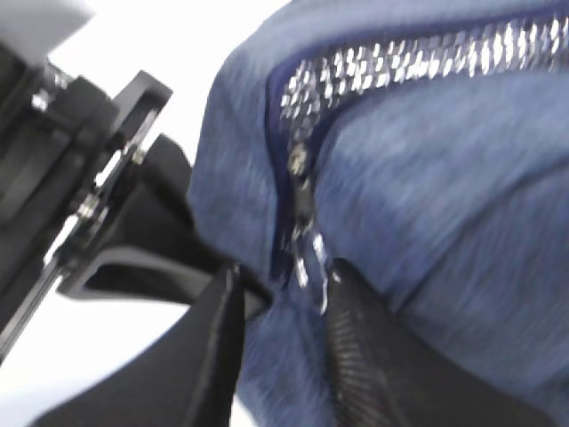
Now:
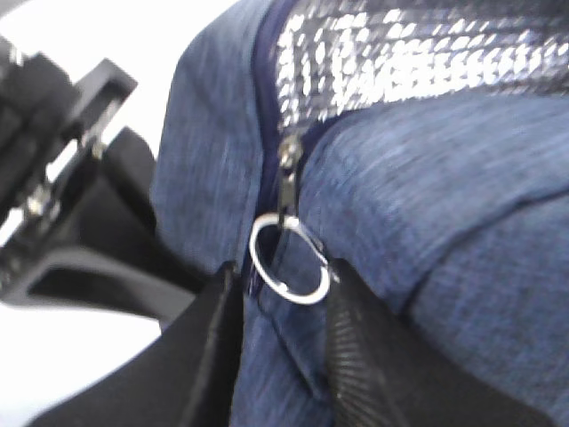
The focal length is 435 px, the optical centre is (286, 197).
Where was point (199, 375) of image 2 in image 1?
on the gripper
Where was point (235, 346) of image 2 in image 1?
on the gripper
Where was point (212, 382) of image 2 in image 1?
on the gripper
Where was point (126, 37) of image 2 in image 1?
[144, 59]
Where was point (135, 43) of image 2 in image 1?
[153, 63]
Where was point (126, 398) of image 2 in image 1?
on the gripper
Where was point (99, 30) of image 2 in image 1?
[119, 56]
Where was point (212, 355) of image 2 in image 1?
on the gripper
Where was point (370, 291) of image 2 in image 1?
on the gripper
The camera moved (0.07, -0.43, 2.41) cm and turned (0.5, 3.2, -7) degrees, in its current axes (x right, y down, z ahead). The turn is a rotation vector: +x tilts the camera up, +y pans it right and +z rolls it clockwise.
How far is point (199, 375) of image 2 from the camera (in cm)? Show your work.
Same point in image 1: it moves with the camera, so can't triangulate
Depth ≈ 6.8 cm
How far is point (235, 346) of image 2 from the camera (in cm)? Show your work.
Same point in image 1: it moves with the camera, so can't triangulate
Depth ≈ 10.4 cm
